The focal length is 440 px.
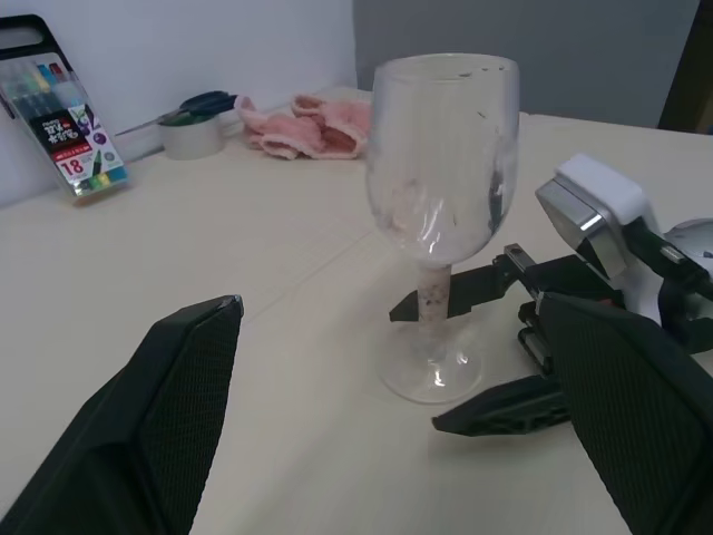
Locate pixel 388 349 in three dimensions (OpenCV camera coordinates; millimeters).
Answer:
(19, 50, 278)

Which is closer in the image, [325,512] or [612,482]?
[612,482]

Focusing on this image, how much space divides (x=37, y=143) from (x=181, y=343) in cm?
53.0

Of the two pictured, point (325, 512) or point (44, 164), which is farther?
point (44, 164)

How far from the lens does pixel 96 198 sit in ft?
1.70

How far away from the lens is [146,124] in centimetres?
61.0

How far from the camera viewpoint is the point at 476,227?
0.19 meters

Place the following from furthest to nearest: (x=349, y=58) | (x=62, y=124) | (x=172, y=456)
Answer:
1. (x=349, y=58)
2. (x=62, y=124)
3. (x=172, y=456)

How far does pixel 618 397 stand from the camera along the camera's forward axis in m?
0.07

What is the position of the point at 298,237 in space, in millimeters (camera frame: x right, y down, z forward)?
(-54, -29, 404)

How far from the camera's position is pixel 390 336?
287 millimetres

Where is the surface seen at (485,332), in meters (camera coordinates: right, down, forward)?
(0.081, 0.040, 0.281)

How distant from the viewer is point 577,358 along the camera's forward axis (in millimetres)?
87

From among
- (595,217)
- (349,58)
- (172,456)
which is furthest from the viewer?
(349,58)

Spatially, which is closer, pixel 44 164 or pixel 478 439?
pixel 478 439

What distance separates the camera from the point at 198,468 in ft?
0.24

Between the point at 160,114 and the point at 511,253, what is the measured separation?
557mm

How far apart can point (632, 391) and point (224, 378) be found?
0.07 meters

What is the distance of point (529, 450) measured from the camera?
0.694 feet

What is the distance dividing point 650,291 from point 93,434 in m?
0.22

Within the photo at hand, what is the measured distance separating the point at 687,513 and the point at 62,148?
1.916 feet

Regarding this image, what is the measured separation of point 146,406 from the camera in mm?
61

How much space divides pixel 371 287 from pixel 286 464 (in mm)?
149
